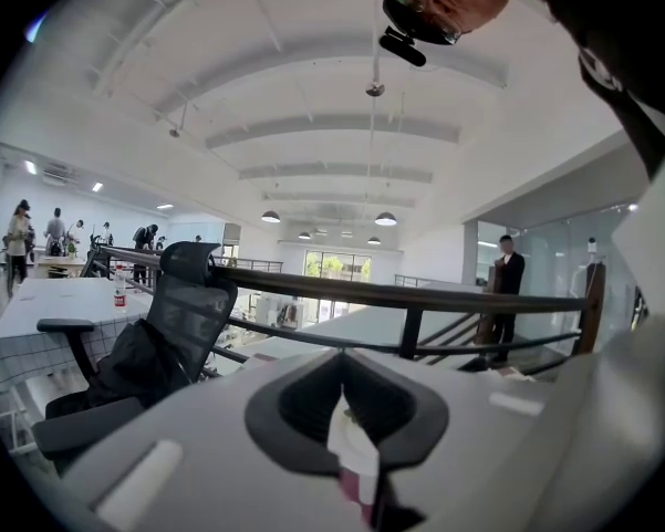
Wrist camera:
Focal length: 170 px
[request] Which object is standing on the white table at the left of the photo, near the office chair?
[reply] A bottle with a red label is standing on the table.
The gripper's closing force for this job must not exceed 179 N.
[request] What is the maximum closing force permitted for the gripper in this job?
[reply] The maximum permitted closing force is 179 N.
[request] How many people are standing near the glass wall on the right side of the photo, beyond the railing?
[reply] One person.
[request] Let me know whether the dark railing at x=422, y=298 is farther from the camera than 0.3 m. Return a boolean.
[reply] true
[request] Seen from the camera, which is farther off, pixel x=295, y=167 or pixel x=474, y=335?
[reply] pixel x=295, y=167
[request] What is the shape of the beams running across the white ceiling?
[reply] The ceiling beams are curved like arches.
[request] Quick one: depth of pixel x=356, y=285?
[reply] 0.55 m
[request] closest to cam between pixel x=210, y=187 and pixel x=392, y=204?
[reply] pixel x=210, y=187
